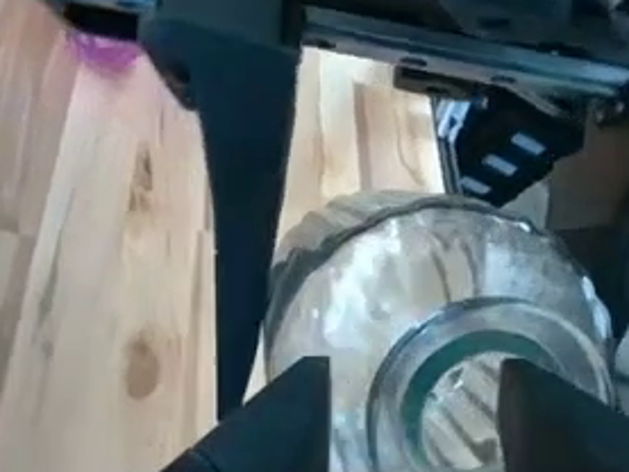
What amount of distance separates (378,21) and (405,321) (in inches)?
2.72

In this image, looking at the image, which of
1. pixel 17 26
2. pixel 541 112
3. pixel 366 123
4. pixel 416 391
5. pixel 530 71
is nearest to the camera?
pixel 416 391

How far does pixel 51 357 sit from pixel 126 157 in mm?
141

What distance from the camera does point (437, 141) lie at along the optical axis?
26.77 inches

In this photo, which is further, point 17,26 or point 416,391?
point 17,26

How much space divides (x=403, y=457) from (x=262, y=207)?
0.057 meters

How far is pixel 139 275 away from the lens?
41.6cm

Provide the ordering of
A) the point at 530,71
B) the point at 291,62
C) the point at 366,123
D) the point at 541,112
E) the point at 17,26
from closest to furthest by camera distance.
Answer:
the point at 291,62, the point at 530,71, the point at 17,26, the point at 366,123, the point at 541,112

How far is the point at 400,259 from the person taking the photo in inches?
4.93

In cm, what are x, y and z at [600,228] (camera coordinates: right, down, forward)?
(6.3, -0.2, 15.9)

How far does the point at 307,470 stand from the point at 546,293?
6.5 cm

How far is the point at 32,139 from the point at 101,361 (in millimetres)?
136

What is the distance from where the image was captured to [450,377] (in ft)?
0.373

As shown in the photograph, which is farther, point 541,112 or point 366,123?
point 541,112

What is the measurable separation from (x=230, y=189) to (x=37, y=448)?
0.798ft

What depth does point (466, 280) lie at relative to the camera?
12.3 centimetres

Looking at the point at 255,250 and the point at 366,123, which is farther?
the point at 366,123

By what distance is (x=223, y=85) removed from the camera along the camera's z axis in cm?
13.9

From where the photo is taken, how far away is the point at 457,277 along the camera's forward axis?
0.403 ft

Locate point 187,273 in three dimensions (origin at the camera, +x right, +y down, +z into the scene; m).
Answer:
(-0.074, 0.022, 0.437)

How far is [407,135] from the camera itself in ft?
2.160

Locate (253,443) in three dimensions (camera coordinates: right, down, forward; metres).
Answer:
(-0.006, 0.022, 0.076)

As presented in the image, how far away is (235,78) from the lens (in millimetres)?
138
